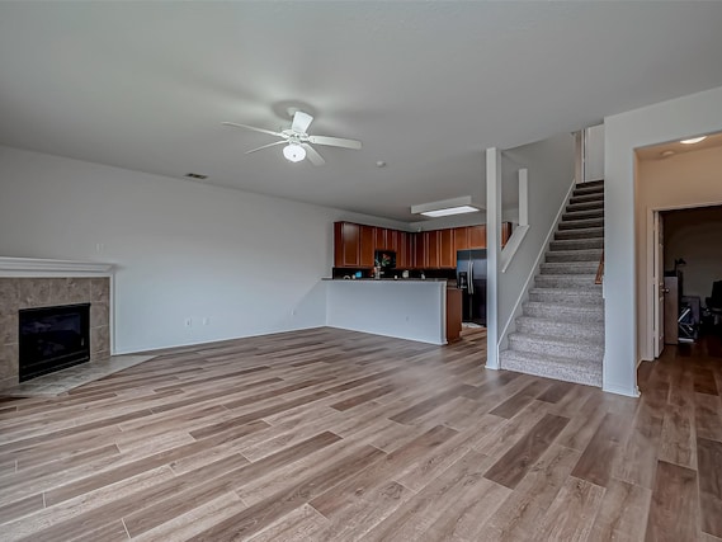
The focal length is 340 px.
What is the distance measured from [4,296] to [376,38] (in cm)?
444

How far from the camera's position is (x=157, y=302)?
17.2 feet

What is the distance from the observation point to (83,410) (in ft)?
9.77

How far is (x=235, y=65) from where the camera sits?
2.44 metres

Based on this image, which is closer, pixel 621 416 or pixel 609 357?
pixel 621 416

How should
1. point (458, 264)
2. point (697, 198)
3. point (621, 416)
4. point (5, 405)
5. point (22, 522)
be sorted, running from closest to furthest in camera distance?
1. point (22, 522)
2. point (621, 416)
3. point (5, 405)
4. point (697, 198)
5. point (458, 264)

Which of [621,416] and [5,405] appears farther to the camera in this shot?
[5,405]

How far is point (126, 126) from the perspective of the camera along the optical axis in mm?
3503

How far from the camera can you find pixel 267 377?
12.6 ft

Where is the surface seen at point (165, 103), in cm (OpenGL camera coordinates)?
(-168, 145, -302)

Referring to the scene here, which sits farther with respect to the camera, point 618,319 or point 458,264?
point 458,264

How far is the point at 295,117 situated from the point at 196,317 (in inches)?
159

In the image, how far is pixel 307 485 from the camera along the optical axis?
6.16ft

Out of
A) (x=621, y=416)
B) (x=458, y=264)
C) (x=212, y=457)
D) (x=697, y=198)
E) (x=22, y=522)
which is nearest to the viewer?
(x=22, y=522)

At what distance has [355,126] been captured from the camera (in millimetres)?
3423

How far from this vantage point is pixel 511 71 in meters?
2.44

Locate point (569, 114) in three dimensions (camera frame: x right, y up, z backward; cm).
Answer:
(198, 148, -313)

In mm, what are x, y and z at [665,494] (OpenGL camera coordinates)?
(1599, -1171, -1707)

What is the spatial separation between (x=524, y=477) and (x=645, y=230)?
435 cm

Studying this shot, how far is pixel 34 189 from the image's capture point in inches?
170

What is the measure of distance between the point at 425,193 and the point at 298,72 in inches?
160

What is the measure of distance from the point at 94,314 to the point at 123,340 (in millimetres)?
544

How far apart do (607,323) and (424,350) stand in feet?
7.97
